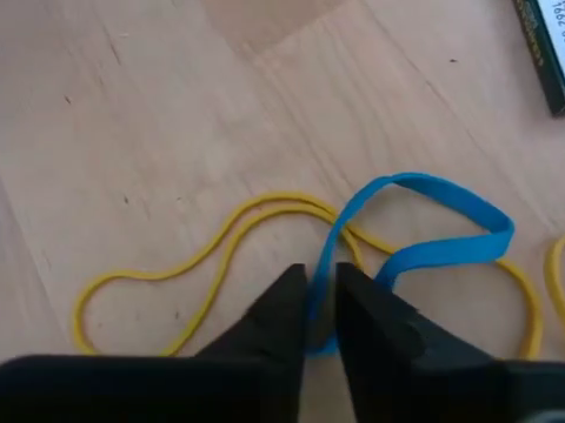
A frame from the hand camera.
1. Checking: how far is the pale wooden tabletop at (x=114, y=129) from my camera right now in inches? Answer in a sentence.
Relative to the camera, the pale wooden tabletop at (x=114, y=129) sits at a depth of 5.1 inches.
2. Distance of the worktop at (x=79, y=140) from the lens in inches? Answer in a sentence.
The estimated depth of the worktop at (x=79, y=140) from the camera is 5.1 inches.
3. Work out how far the spot at pixel (x=380, y=176) is from the camera's viewpoint. Answer in inches. Answer in a sentence.
The distance between the camera and the spot at pixel (x=380, y=176) comes out to 4.5 inches.
4. How far is the spot at pixel (x=264, y=35) from where the picture was taken in inches? Answer in a sentence.
The picture puts the spot at pixel (x=264, y=35) at a depth of 5.1 inches.
5. Which is nearer to us in this shot, the spot at pixel (x=250, y=274) or the spot at pixel (x=405, y=324)? Answer in a sentence.
Measured from the camera, the closer of the spot at pixel (x=250, y=274) and the spot at pixel (x=405, y=324) is the spot at pixel (x=405, y=324).
6. Depth reading at the spot at pixel (x=19, y=235) in inches? Answer in a sentence.
Relative to the camera, the spot at pixel (x=19, y=235) sits at a depth of 4.9 inches.
7. Is it the case that the spot at pixel (x=232, y=24) is closer to the camera than the spot at pixel (x=560, y=172)?
Nope.
